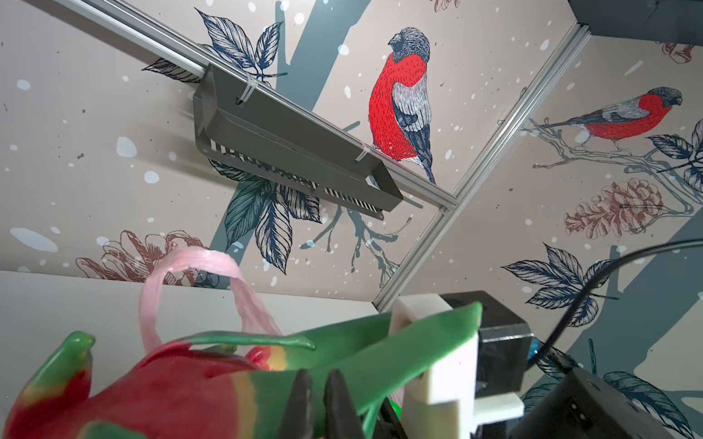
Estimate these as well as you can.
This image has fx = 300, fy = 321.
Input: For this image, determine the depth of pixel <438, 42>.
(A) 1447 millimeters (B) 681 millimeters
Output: (B)
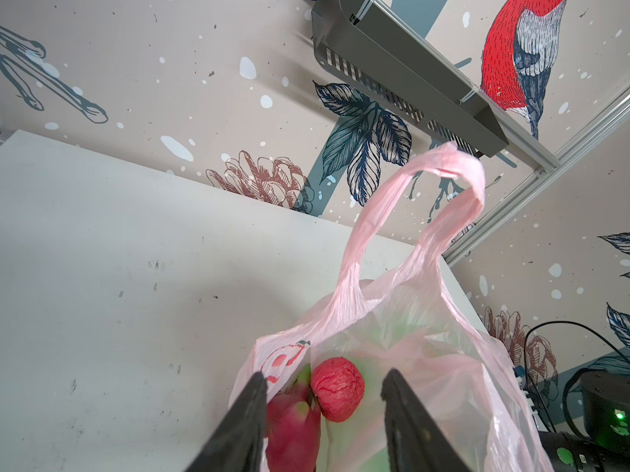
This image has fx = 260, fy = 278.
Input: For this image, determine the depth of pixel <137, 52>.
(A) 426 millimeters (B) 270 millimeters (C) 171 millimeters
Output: (A)
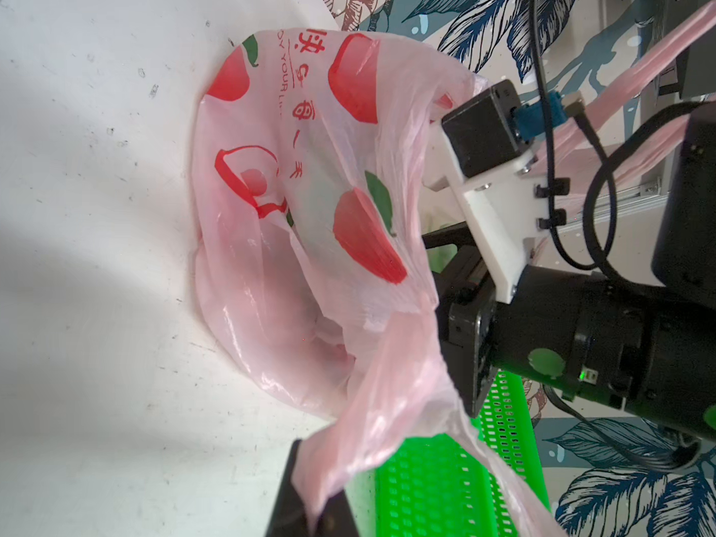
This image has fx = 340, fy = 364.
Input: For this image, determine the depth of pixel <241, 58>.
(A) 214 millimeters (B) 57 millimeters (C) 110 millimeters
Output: (A)
